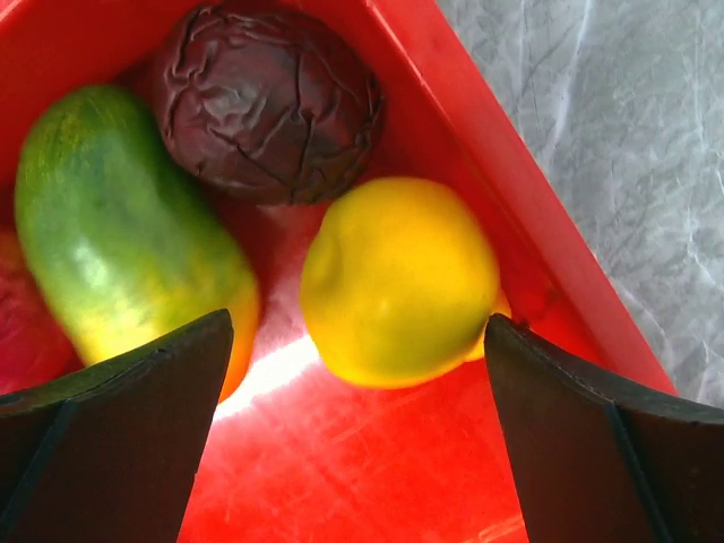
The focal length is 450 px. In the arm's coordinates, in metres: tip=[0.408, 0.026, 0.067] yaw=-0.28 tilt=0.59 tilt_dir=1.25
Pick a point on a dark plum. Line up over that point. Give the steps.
Dark plum: pixel (269, 108)
Spot straight below the gripper: (355, 324)
Offset right in the picture ~ -0.022 m
Offset up in the picture ~ 0.068 m
Picture right, in the arm's axes = (cos(yaw), sin(yaw)) = (cos(-0.28), sin(-0.28)) = (0.961, -0.276)
Picture up, in the arm's axes = (-sin(yaw), cos(yaw)) = (0.276, 0.961)
Move = offset right * picture right + offset up * picture up = -0.022 * (0.961, -0.276) + 0.068 * (0.276, 0.961) = (-0.002, 0.071) m
New position = tip + move = (0.408, 0.026) + (-0.002, 0.071) = (0.406, 0.097) m
Length of the move = sqrt((-0.002)**2 + 0.071**2) = 0.071 m
Already lined up (within 0.02 m)? 0.071 >= 0.02, so no
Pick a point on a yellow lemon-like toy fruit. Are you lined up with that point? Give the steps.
Yellow lemon-like toy fruit: pixel (401, 293)
Spot straight below the gripper: (355, 324)
Offset right in the picture ~ 0.015 m
Offset up in the picture ~ 0.015 m
Picture right, in the arm's axes = (cos(yaw), sin(yaw)) = (cos(-0.28), sin(-0.28)) = (0.961, -0.276)
Picture up, in the arm's axes = (-sin(yaw), cos(yaw)) = (0.276, 0.961)
Move = offset right * picture right + offset up * picture up = 0.015 * (0.961, -0.276) + 0.015 * (0.276, 0.961) = (0.019, 0.010) m
New position = tip + move = (0.408, 0.026) + (0.019, 0.010) = (0.427, 0.036) m
Length of the move = sqrt(0.019**2 + 0.010**2) = 0.021 m
Lined up (within 0.02 m)? 0.021 >= 0.02, so no
